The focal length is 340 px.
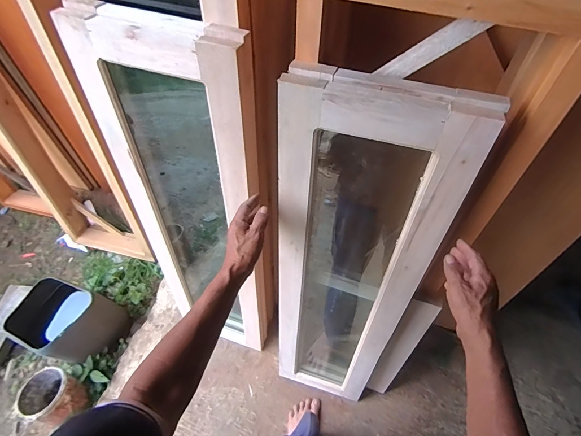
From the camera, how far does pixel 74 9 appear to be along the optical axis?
599 millimetres

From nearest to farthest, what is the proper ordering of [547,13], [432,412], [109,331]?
[547,13] → [432,412] → [109,331]

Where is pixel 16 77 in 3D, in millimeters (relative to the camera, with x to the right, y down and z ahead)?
(-1102, -567, 1396)

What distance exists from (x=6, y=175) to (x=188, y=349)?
2076 mm

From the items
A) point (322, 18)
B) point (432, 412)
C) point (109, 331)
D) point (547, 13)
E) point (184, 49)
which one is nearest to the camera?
point (547, 13)

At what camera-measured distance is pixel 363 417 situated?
1.276 meters

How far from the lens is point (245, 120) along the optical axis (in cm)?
62.4

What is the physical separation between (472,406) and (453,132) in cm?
36.0

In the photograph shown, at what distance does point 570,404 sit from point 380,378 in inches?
30.00

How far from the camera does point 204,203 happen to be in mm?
2569

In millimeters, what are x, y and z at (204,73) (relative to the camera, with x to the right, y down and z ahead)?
(-143, -243, 570)

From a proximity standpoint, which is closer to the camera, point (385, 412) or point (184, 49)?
point (184, 49)

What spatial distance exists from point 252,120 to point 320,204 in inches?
79.94

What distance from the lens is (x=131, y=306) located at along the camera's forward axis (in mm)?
1621

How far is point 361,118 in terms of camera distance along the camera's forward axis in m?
0.494

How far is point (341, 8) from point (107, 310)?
4.745 ft

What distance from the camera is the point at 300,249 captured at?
0.760 meters

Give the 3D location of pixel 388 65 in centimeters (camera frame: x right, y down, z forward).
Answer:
(15.0, -23.3, 51.0)

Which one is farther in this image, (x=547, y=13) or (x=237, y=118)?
(x=237, y=118)

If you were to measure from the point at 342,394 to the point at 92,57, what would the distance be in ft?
4.161

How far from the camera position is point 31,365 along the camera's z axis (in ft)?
5.082

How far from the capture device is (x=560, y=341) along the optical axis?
1.339 m

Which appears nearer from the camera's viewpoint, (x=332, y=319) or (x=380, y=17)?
(x=380, y=17)
